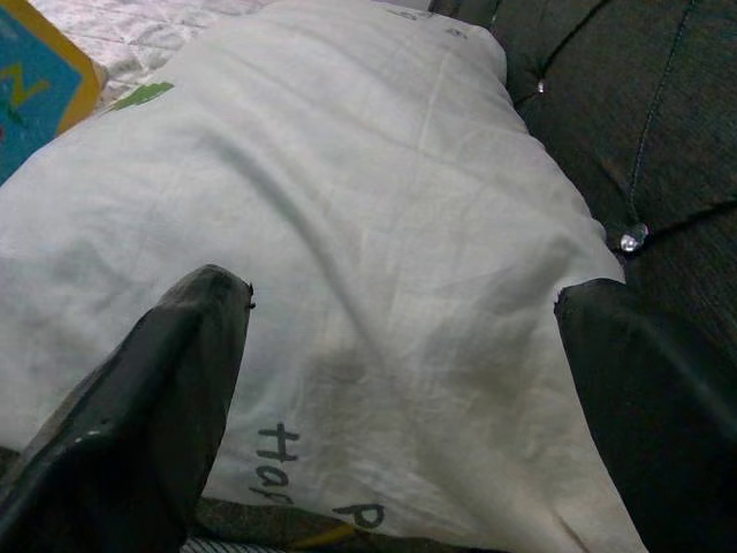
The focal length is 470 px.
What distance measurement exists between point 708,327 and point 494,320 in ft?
0.37

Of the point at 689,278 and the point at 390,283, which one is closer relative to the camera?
the point at 390,283

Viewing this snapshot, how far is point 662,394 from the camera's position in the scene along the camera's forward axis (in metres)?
0.07

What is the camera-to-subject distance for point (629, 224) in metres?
0.28

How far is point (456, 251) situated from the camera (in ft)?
0.61

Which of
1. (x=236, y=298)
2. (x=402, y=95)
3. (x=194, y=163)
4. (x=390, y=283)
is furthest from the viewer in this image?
(x=402, y=95)

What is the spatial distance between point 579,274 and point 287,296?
0.12 m

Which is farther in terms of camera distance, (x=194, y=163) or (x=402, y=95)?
(x=402, y=95)

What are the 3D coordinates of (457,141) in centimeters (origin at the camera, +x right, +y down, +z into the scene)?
(4.6, -6.7, 24.2)

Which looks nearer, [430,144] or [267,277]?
[267,277]

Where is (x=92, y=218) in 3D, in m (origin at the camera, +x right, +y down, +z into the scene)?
(-0.121, -0.023, 0.207)

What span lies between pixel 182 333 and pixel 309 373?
128 millimetres

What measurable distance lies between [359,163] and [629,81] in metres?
0.22

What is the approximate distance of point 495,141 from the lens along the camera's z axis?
0.26m

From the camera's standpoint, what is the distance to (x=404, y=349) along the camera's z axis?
177 millimetres

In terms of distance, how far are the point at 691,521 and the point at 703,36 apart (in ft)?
0.96

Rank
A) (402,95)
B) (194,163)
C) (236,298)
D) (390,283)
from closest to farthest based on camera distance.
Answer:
(236,298) < (390,283) < (194,163) < (402,95)

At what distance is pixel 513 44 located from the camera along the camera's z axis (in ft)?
1.85

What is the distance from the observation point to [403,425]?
185 mm

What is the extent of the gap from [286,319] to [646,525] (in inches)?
5.57

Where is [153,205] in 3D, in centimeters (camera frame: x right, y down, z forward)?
(-9.3, -2.9, 20.4)

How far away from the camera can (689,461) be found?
62 mm

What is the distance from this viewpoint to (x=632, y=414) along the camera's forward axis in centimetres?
7.4
